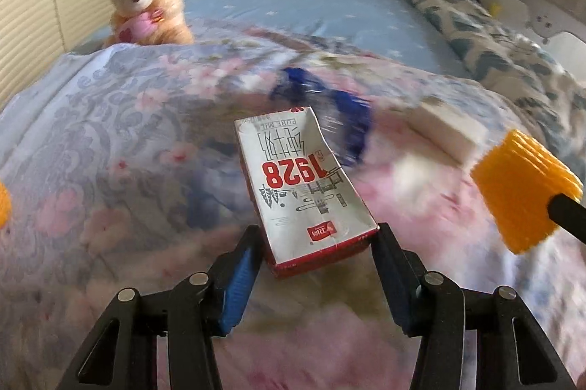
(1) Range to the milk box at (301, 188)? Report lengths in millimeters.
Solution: Approx. 116 mm
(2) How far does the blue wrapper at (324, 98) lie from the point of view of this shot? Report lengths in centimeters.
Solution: Approx. 19.4 cm
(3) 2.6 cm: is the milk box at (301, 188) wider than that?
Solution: Yes
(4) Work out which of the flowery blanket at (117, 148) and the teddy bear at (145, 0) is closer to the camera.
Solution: The flowery blanket
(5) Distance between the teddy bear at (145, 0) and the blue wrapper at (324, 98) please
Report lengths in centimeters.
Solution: Approx. 35.1 cm
